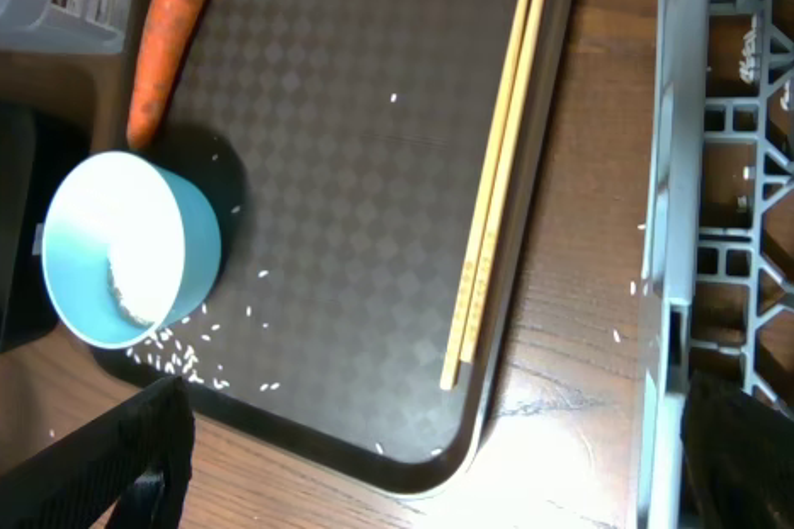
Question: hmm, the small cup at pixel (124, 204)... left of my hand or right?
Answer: left

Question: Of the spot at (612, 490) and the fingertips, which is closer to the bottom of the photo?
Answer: the spot at (612, 490)

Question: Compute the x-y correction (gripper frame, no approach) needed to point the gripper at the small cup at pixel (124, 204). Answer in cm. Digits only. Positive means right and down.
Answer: [-21.6, 7.4]

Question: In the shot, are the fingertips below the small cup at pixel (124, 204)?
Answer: yes

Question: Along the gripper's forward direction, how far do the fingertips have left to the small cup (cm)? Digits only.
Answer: 26.9

